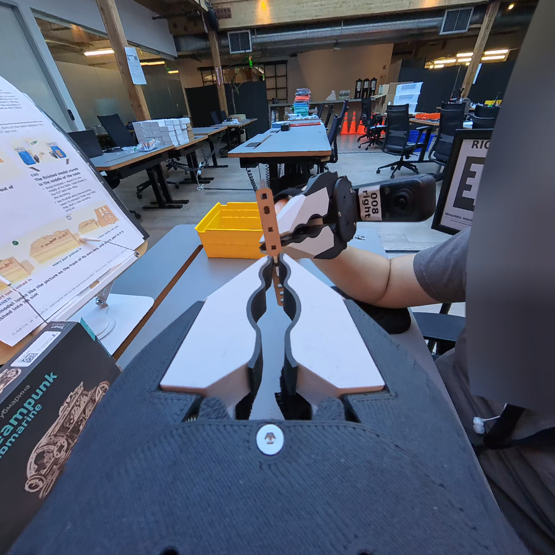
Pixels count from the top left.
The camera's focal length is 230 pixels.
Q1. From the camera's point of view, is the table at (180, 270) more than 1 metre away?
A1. No.

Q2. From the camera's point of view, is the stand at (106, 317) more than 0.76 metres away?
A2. No.

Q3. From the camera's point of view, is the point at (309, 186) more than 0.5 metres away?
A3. No.

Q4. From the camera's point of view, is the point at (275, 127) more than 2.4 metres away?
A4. Yes.

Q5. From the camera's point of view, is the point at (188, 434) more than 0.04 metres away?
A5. Yes.

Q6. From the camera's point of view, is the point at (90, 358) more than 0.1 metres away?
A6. Yes.

